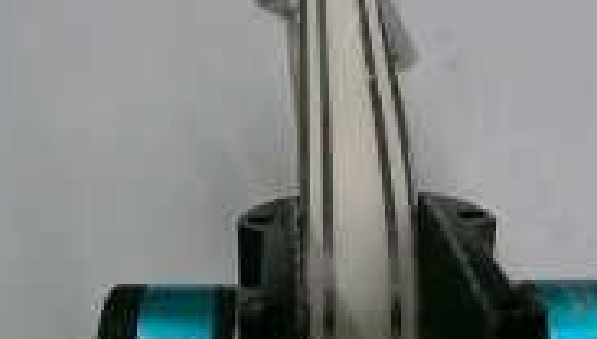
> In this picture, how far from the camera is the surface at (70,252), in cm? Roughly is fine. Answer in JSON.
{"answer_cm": 23}
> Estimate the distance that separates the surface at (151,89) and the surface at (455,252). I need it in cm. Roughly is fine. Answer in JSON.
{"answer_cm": 20}
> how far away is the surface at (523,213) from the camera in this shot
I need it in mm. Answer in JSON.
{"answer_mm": 224}
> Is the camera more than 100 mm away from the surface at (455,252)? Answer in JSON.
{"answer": false}
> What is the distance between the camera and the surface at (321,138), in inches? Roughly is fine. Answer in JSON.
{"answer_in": 4}
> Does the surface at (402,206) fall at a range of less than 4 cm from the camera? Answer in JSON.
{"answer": false}
